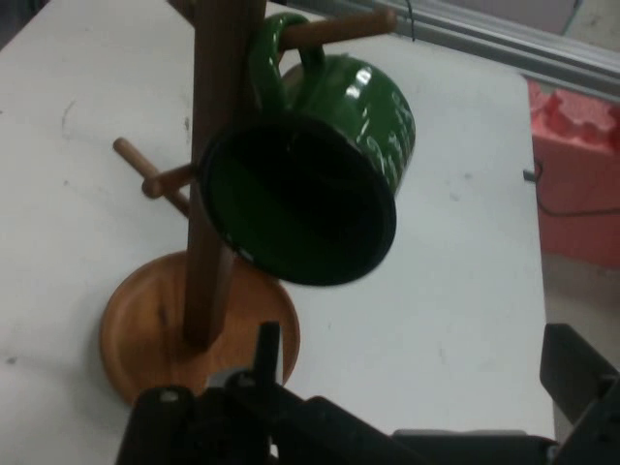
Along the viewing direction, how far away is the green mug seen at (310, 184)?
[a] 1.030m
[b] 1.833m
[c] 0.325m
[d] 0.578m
[c]

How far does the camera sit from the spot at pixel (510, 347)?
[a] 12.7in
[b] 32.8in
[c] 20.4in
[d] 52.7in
[c]

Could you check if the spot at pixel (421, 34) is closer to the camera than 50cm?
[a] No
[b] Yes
[a]

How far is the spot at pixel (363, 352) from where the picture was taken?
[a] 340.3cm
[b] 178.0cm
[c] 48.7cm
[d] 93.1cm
[c]

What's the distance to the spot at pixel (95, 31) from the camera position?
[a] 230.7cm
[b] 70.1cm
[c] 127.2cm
[b]

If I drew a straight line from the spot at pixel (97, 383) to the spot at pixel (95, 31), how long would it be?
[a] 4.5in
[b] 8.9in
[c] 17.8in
[c]

